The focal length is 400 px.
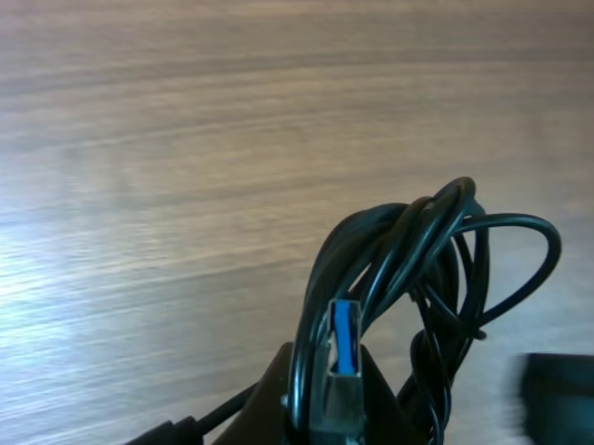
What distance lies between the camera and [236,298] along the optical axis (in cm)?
27.8

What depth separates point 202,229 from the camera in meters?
0.288

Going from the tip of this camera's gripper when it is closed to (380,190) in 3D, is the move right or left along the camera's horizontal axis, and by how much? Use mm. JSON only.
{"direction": "right", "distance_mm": 59}

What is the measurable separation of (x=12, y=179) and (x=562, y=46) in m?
0.474

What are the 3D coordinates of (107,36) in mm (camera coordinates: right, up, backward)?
(-145, 143, -317)

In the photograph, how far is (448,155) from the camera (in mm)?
322

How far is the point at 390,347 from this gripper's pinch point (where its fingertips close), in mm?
202

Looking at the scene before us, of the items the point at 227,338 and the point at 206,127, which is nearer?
the point at 227,338

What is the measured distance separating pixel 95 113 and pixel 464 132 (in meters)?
0.288

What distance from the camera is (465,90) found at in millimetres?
339

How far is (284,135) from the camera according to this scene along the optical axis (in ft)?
1.022

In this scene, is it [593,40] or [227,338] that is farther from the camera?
[593,40]

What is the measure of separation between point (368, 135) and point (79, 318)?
0.793ft

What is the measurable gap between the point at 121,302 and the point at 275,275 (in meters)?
0.102

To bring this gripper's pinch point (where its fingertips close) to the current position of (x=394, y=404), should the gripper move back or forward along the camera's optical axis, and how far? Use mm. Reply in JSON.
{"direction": "back", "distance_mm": 31}

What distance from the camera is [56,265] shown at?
10.73 inches

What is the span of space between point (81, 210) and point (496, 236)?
1.009ft

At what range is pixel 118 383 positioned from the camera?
259 millimetres

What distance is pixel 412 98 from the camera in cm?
33.2

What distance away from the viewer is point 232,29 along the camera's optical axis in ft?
1.082

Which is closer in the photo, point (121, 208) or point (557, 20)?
point (121, 208)

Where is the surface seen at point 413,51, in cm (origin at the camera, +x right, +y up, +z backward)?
(10.3, 15.0, -34.3)

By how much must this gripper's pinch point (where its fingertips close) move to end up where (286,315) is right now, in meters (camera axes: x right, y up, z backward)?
(-0.013, -0.030, -0.183)

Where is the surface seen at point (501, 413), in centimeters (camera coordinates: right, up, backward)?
(14.7, -13.8, -27.6)

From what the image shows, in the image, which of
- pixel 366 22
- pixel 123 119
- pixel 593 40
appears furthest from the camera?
pixel 593 40

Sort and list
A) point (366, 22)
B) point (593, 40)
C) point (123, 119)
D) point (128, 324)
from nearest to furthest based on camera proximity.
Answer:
1. point (128, 324)
2. point (123, 119)
3. point (366, 22)
4. point (593, 40)

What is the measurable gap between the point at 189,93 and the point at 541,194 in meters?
0.297
